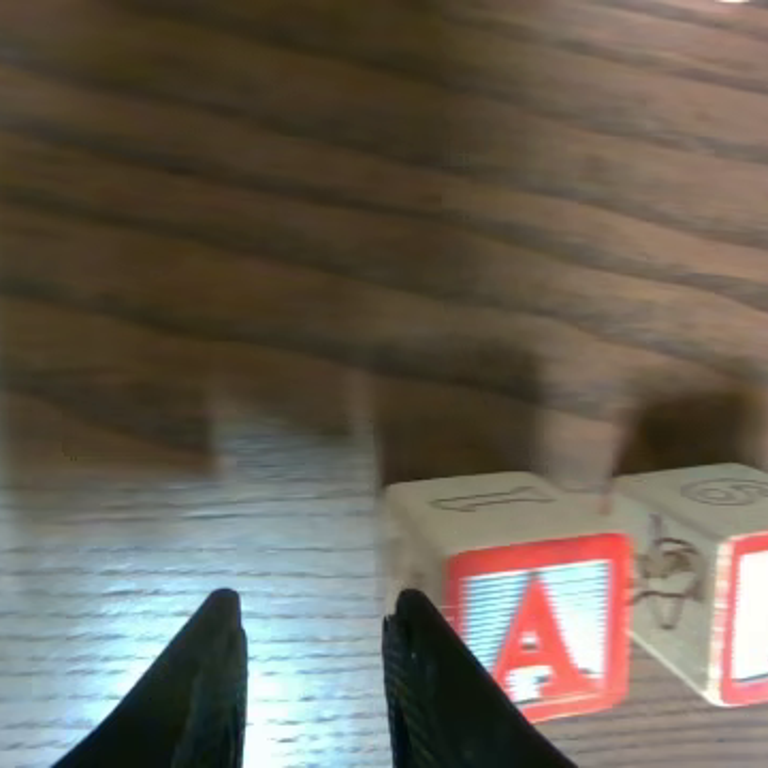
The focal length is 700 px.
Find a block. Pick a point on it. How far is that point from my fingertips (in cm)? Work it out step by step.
Where the fingertips would meet: pixel (303, 630), depth ≈ 9.5 cm
Block: pixel (758, 553), depth ≈ 10.6 cm
Ahead = object depth − fingertip depth = 10.6 − 9.5 = 1.1 cm
Right of the fingertips ≈ 7.0 cm
Down from the fingertips ≈ -0.8 cm
Straight-line distance = √(ahead² + right² + down²) = √(1.1² + 7.0² + (-0.8)²) = 7.1 cm
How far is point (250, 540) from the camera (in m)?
0.120
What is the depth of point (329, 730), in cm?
13.0
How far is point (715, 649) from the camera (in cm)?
10.8
